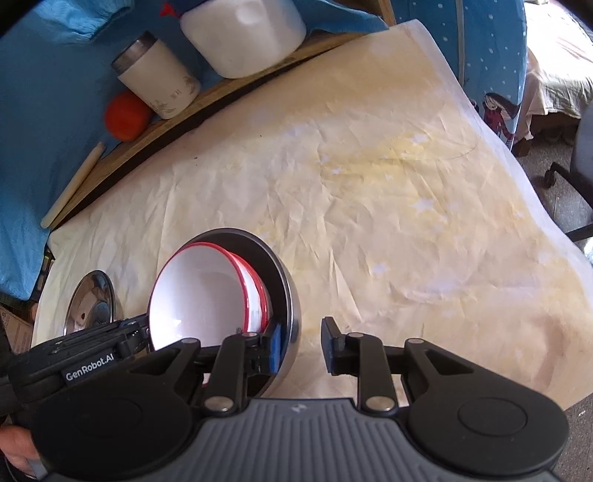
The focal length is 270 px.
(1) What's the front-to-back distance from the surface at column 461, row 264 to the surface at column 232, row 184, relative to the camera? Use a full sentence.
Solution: The distance from the camera to the surface at column 232, row 184 exceeds that to the surface at column 461, row 264 by 0.118 meters.
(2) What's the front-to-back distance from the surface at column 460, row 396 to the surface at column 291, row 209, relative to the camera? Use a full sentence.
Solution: The distance from the camera to the surface at column 291, row 209 exceeds that to the surface at column 460, row 396 by 0.178 meters.
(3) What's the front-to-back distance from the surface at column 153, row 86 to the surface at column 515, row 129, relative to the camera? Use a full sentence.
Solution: The distance from the camera to the surface at column 515, row 129 exceeds that to the surface at column 153, row 86 by 0.111 meters.
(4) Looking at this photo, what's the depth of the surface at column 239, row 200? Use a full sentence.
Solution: The surface at column 239, row 200 is at a depth of 0.262 meters.
